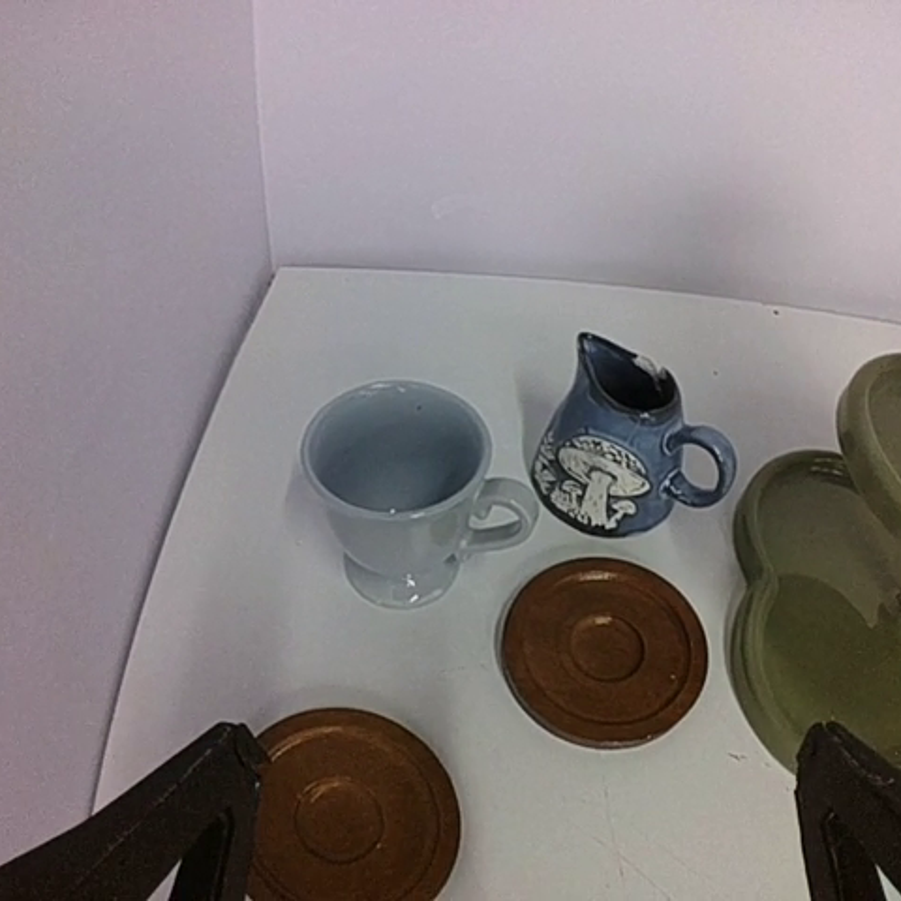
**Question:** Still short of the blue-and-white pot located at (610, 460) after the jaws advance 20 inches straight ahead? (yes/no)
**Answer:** No.

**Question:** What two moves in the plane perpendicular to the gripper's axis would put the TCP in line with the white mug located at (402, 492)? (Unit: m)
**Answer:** To line the gripper up with the white mug located at (402, 492) in its own frame, it should move 0.070 meters to the left and 0.085 meters down.

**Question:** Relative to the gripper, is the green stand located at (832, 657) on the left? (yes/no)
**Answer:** No.

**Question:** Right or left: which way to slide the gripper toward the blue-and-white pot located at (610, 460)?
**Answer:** From what I can see, right.

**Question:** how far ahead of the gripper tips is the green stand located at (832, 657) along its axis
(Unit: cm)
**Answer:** About 18.5 centimeters.

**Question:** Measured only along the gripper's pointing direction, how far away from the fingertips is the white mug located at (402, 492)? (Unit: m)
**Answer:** Still 0.236 meters.

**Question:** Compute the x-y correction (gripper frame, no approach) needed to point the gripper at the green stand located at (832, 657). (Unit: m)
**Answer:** To center the green stand located at (832, 657) on the tool axis, the gripper moves 0.175 meters to the right and 0.169 meters down.

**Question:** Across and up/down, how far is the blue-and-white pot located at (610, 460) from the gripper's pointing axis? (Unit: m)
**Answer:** You'd move 0.044 meters to the right and 0.074 meters down.

